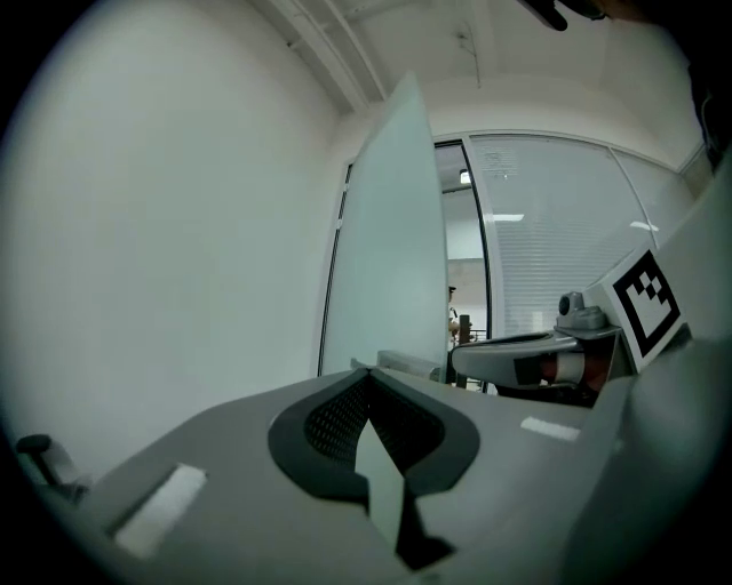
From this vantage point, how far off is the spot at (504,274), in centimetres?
Roughly 65.5 cm from the viewpoint.
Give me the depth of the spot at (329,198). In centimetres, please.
Roughly 118.8 cm from the viewpoint.
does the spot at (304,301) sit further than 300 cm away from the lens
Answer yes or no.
no
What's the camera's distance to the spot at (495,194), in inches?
It's 28.2 in away.
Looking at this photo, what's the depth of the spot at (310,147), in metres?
It's about 1.105 m away.
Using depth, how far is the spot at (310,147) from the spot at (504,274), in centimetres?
Around 157.3 cm, point to point.
